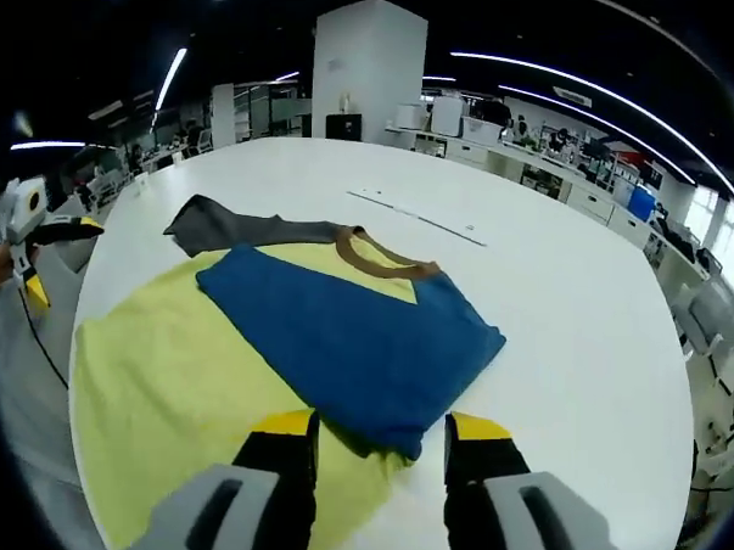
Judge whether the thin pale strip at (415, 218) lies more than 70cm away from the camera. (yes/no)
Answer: No.
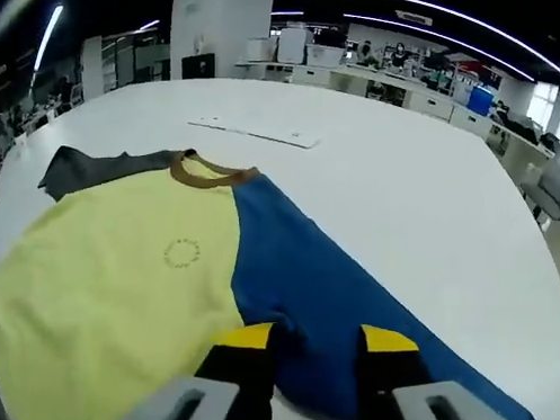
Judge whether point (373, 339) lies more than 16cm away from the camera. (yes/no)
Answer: No.
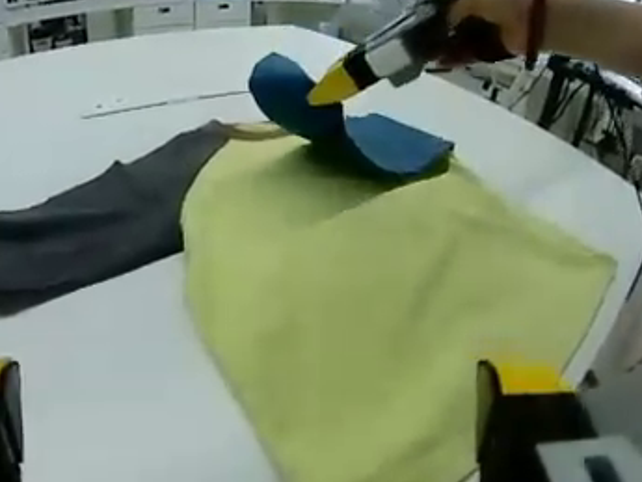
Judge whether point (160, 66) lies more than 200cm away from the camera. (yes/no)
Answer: No.
